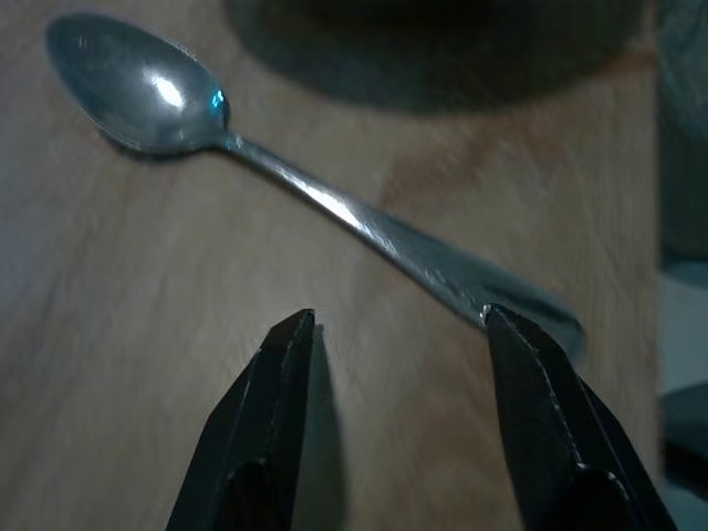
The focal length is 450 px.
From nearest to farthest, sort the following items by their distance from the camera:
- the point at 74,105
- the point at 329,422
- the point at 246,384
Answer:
the point at 246,384
the point at 329,422
the point at 74,105

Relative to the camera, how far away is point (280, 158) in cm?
12.7

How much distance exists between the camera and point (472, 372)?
104 millimetres

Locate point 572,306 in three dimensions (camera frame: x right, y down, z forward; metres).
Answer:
(0.054, 0.011, 0.114)

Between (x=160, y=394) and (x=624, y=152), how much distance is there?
0.469 feet

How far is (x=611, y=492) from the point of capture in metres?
0.063

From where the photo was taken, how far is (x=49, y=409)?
4.10 inches

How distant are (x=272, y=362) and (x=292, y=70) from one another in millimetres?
104

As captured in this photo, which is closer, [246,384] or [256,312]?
[246,384]

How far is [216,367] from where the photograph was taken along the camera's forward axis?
0.100 m

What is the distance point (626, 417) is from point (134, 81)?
15.7cm

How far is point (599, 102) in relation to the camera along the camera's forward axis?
0.142m

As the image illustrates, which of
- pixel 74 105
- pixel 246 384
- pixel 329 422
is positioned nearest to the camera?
pixel 246 384

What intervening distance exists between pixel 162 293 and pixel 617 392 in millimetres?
114

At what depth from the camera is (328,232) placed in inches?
4.83

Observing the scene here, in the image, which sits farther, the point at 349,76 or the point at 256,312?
the point at 349,76

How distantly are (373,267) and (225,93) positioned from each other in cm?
7.3

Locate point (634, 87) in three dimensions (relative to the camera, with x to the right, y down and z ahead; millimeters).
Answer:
(88, -57, 144)

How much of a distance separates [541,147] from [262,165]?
0.270ft

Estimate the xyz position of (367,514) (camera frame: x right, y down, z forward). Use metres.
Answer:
(0.001, 0.047, 0.085)

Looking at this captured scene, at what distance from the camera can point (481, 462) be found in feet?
0.314

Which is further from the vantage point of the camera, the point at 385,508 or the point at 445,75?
the point at 445,75

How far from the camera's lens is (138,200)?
0.411 feet
